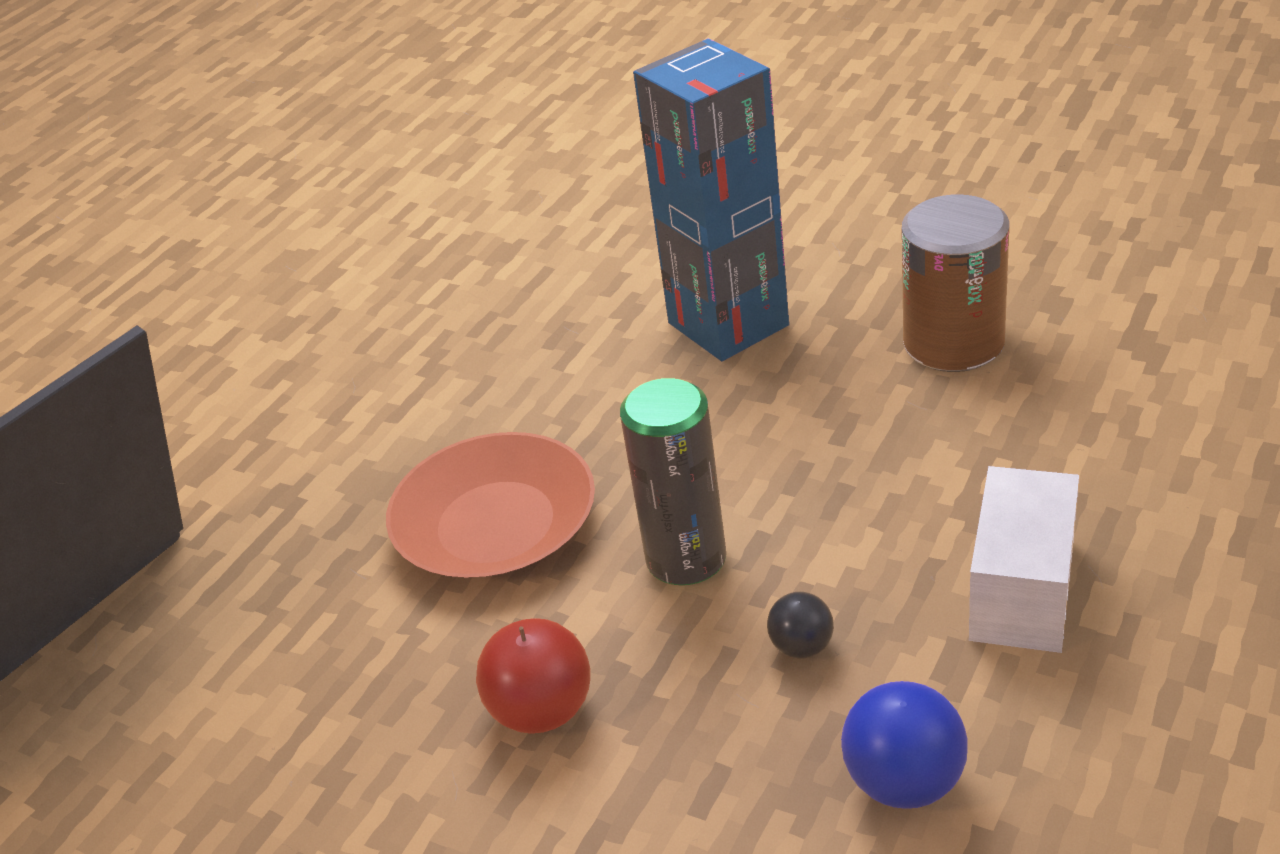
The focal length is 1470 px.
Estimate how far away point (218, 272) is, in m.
1.312
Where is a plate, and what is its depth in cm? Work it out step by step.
Pixel: (490, 504)
Edge pixels: (387, 530), (592, 479)
Size in pixels = √((592 - 387)² + (530 - 479)²) = 211 px
Real size ≈ 14.3 cm
Distance = focal length · real size / size in pixels = 1470 · 14.3 / 211 = 99.6 cm
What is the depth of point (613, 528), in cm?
99.4
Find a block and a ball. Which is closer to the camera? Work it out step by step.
Block: pixel (1023, 559), depth ≈ 84.6 cm
Ball: pixel (904, 744), depth ≈ 75.7 cm
Comparison: 75.7 < 84.6
Closer: ball
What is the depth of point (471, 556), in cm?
98.5
